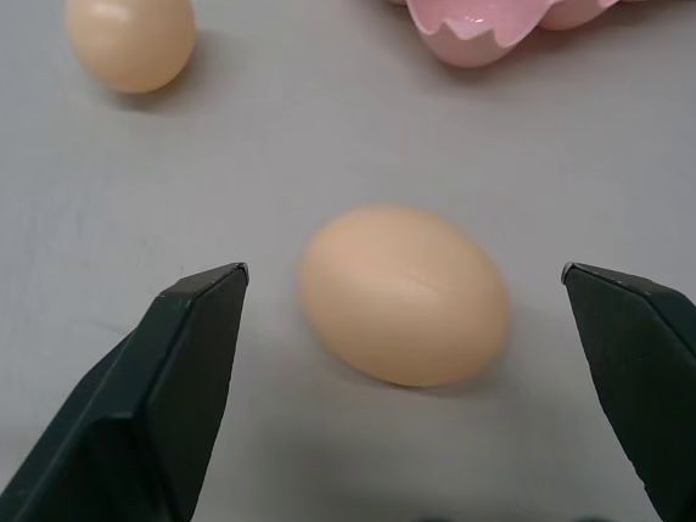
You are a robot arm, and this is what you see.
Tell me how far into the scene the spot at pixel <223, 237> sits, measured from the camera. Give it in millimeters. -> 140 mm.
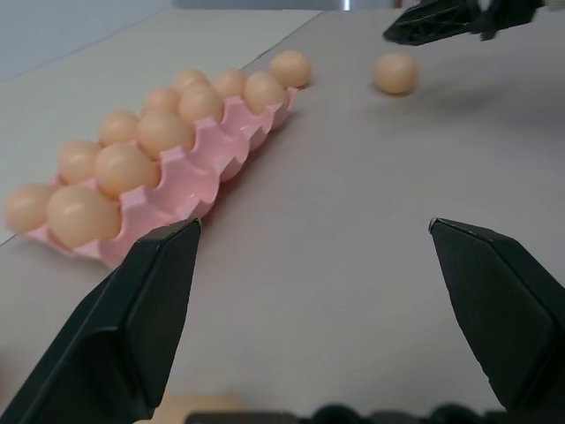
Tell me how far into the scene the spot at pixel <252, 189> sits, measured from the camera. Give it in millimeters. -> 274 mm.
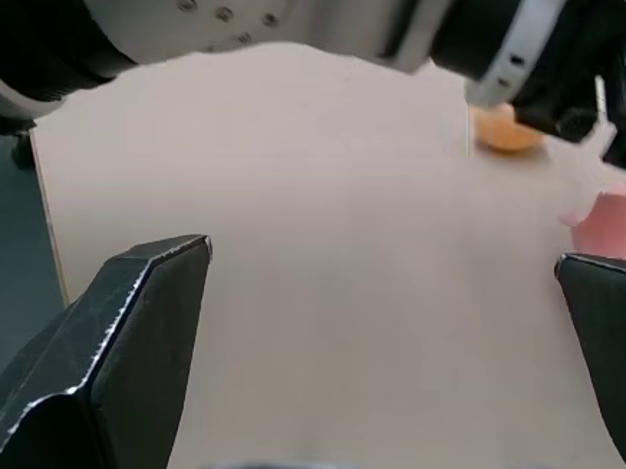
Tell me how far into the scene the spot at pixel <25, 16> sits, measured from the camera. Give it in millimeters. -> 196 mm.
